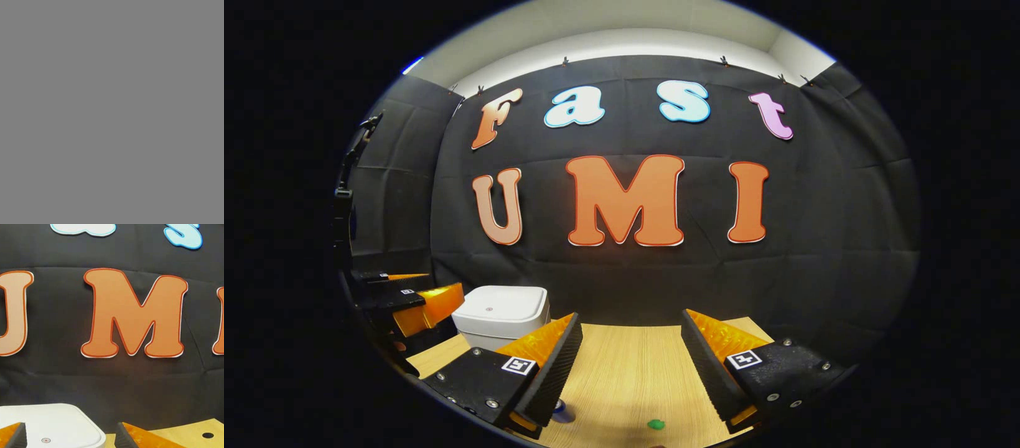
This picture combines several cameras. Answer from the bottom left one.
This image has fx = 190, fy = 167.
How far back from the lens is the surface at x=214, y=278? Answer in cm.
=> 68.9 cm
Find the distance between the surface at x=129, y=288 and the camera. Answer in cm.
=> 62.0 cm
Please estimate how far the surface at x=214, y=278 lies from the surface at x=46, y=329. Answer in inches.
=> 28.0 in
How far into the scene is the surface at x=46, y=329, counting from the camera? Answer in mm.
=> 590 mm
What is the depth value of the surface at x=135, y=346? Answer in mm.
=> 646 mm
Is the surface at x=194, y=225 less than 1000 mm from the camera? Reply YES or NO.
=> YES
